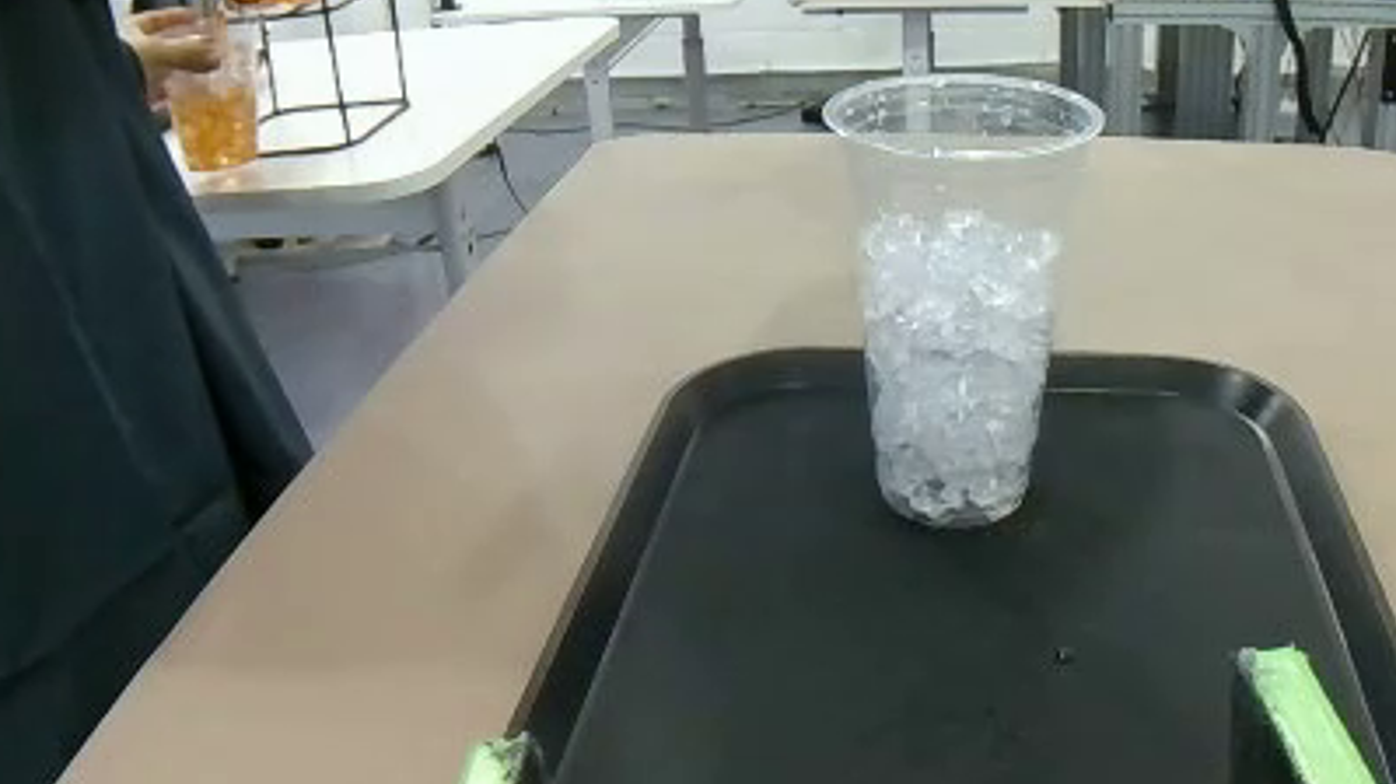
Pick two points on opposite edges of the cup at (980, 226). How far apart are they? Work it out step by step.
Actual size ≈ 15.8 cm
Opposite edges: (959, 74), (1020, 507)
Size in the image = √((1020 - 959)² + (507 - 74)²) = 437 px
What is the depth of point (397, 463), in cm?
50.9
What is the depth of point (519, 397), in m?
0.557
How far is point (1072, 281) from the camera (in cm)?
65.2
